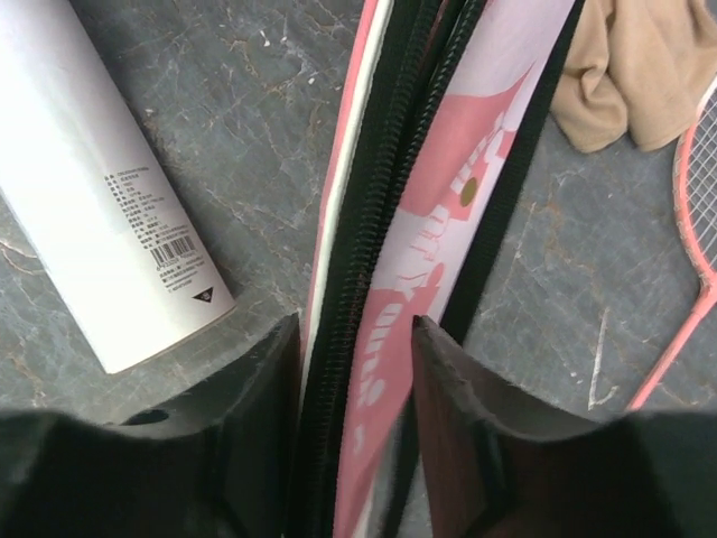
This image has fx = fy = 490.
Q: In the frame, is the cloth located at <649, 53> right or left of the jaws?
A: right
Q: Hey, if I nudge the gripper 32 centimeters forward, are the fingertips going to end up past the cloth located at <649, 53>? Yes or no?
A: yes
